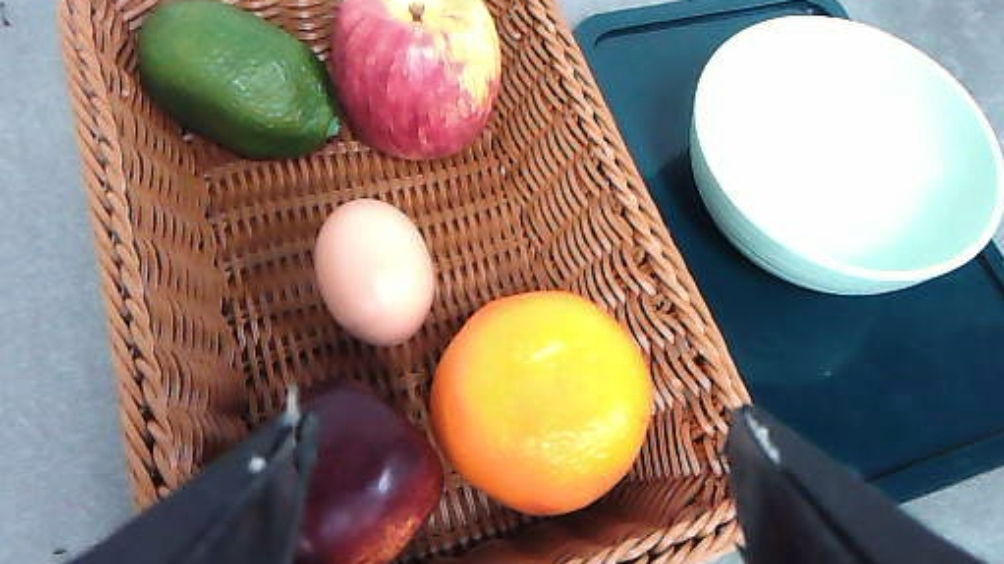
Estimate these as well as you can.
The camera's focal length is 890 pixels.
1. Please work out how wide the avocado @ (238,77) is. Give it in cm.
5.3cm
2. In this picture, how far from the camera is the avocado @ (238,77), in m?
The depth is 0.349m.
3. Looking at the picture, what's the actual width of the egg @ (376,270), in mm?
It measures about 42mm.
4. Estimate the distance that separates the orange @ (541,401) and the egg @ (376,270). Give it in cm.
~8.1cm
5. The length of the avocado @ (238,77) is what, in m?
Around 0.087m, longest side.
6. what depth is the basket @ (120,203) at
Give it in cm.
I'd estimate 31.1cm.
